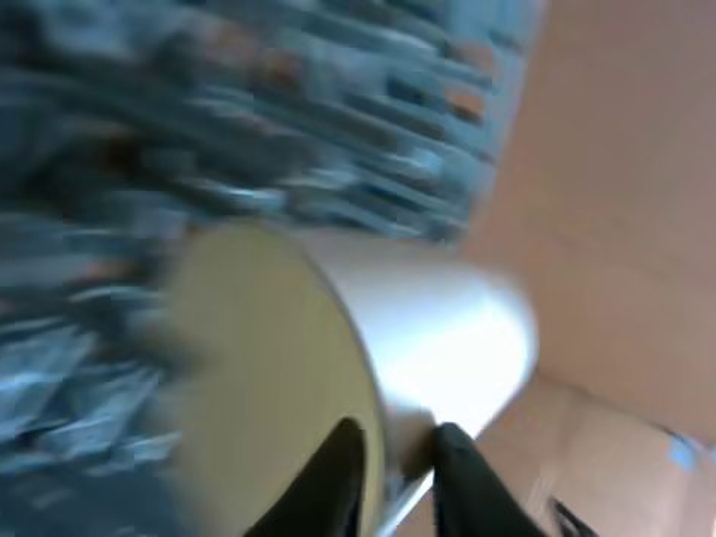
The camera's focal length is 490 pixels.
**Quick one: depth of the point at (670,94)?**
Roughly 0.387 m.

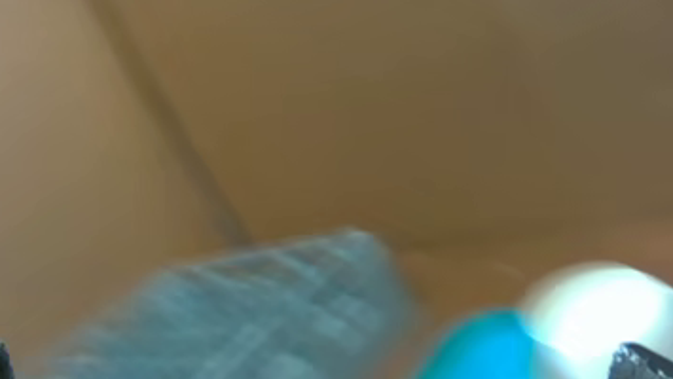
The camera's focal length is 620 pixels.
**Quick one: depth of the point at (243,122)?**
Roughly 0.956 m.

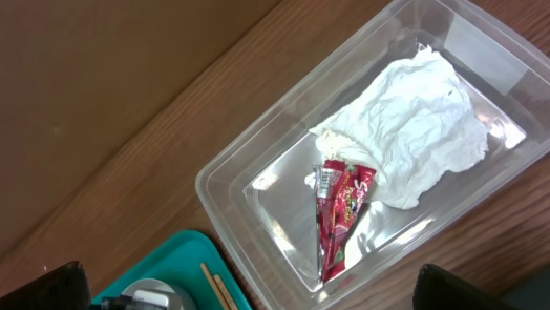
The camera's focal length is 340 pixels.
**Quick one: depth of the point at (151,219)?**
Roughly 0.508 m.

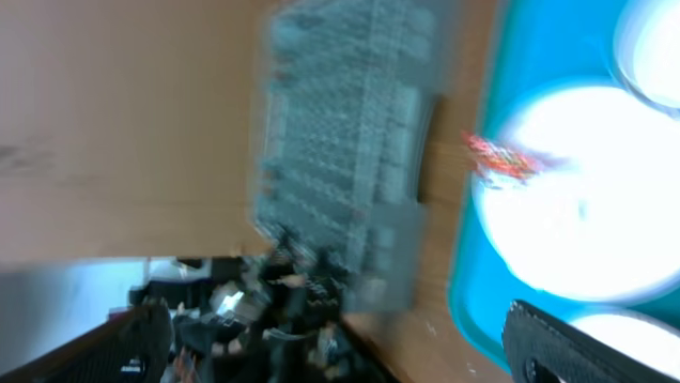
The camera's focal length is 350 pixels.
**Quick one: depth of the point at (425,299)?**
Roughly 0.477 m.

